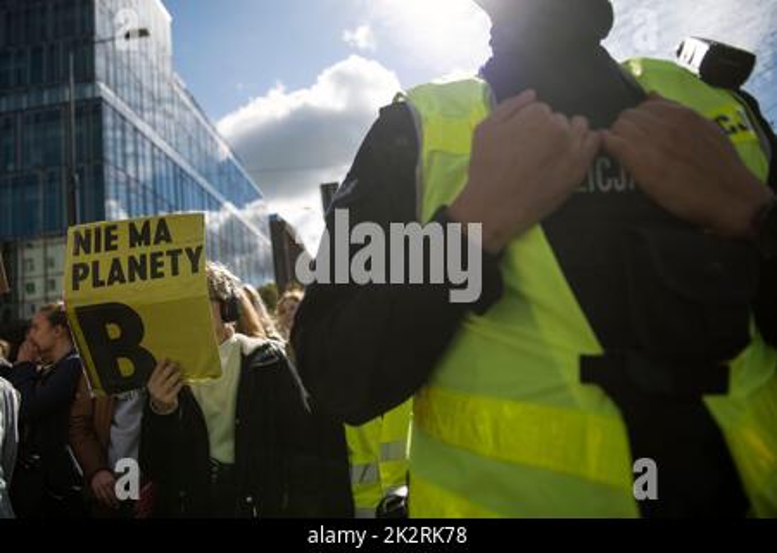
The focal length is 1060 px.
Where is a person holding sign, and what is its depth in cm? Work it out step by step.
Position in the image: (240, 431)
Edges: (178, 327), (292, 515)
Apparent size = √((292 - 178)² + (515 - 327)²) = 220 px
Real size ≈ 64.9 cm
Distance from the camera = focal length · real size / apparent size = 1060 · 64.9 / 220 = 312.7 cm
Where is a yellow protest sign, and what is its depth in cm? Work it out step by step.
Position in the image: (140, 299)
Edges: (130, 222), (147, 381)
Apparent size = √((147 - 130)² + (381 - 222)²) = 160 px
Real size ≈ 42.0 cm
Distance from the camera = focal length · real size / apparent size = 1060 · 42.0 / 160 = 278.2 cm
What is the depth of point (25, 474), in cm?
405.7
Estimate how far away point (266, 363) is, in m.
3.23
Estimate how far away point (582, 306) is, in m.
1.66
